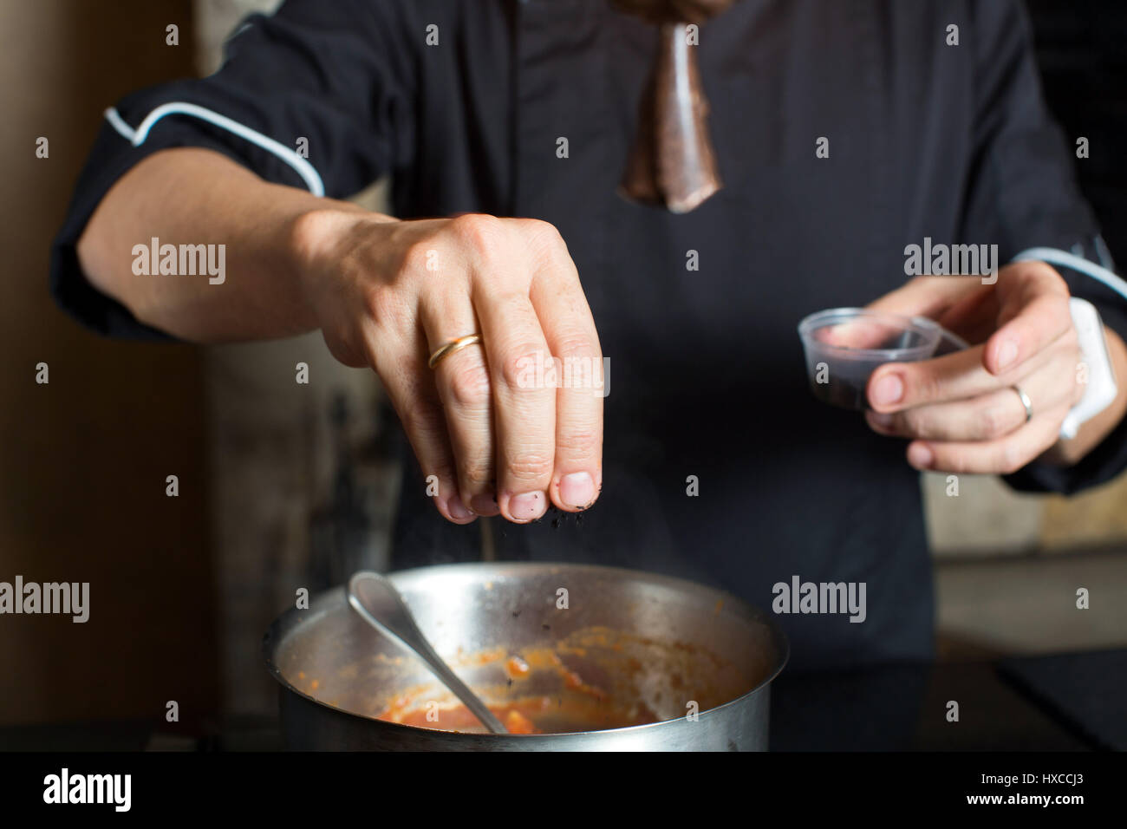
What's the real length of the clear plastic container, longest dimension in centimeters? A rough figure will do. 7
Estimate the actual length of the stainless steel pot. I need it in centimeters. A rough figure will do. 22
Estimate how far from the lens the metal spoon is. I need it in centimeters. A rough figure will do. 59
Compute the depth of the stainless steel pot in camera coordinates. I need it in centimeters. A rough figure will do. 63
